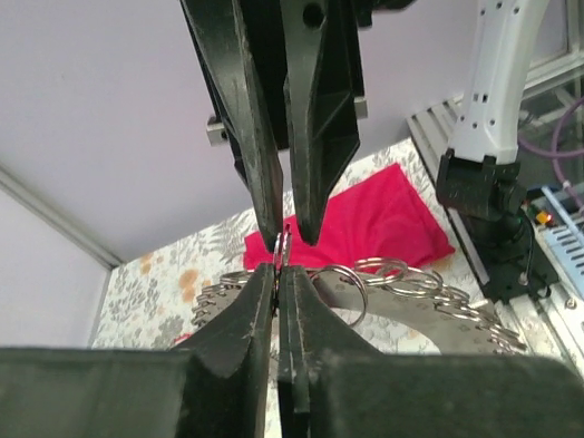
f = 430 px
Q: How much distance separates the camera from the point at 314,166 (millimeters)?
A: It's 159 mm away.
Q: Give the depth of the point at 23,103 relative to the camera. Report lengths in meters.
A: I'd estimate 0.740 m.
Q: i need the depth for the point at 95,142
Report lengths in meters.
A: That's 0.806 m.
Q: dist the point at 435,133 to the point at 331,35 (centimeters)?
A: Close to 63.2 cm.
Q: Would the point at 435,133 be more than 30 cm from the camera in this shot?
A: yep
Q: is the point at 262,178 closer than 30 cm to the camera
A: yep
